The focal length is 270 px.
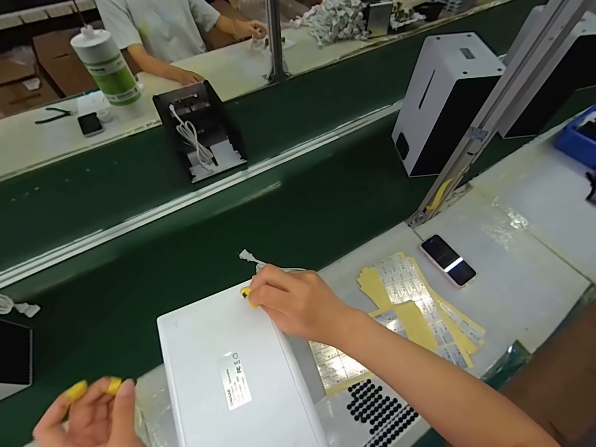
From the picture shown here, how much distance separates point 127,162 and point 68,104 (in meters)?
0.44

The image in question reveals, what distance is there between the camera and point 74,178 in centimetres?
94.4

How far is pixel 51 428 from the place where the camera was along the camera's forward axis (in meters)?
0.25

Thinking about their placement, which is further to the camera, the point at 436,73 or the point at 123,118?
the point at 123,118

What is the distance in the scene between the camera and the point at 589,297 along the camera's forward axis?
0.70 m

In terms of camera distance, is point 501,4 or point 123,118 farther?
point 501,4

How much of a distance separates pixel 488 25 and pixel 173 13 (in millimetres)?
1826

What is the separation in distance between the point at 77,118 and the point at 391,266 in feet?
4.29

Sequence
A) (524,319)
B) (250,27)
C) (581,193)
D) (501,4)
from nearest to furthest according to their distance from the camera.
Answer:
(524,319)
(581,193)
(250,27)
(501,4)

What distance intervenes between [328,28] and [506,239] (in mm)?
1267

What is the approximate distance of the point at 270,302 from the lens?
0.903 ft

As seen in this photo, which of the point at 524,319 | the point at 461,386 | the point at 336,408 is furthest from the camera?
the point at 524,319

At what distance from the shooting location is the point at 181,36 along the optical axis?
136.4 cm

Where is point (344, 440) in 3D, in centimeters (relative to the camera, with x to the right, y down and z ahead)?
(9.4, 43.4, 54.6)

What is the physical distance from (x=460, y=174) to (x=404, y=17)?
4.118 ft

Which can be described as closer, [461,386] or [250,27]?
[461,386]

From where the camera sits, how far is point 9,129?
3.558 feet

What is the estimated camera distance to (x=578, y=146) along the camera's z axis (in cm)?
90.9

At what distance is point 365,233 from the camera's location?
2.901 ft

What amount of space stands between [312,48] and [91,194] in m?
1.18

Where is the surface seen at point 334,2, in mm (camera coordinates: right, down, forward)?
(182, -1095, 1353)

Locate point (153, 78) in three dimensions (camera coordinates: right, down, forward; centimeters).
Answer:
(-66.3, -66.5, 125.6)

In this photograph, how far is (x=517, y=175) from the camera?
2.934ft
